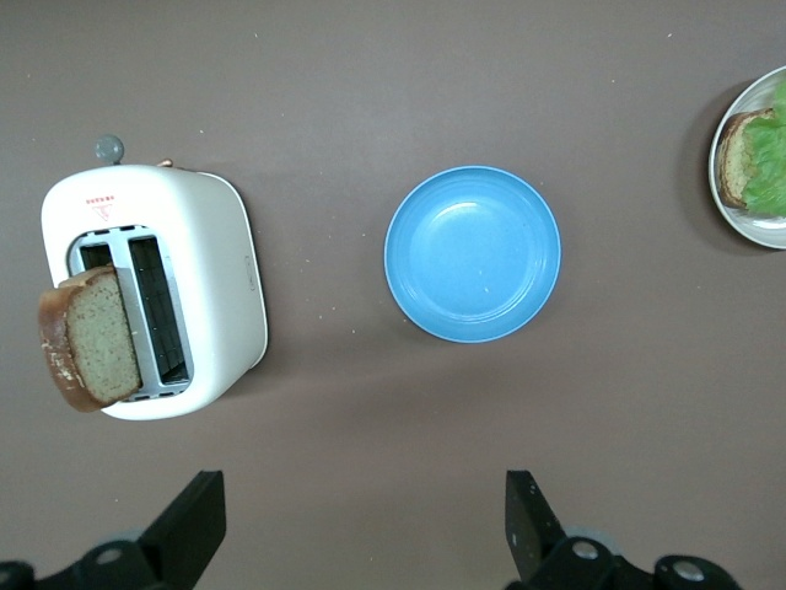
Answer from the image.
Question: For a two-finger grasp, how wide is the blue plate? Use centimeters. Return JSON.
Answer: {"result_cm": 19.9}

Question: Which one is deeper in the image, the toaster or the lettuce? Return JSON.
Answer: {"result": "lettuce"}

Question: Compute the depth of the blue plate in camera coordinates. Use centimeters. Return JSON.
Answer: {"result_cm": 55.1}

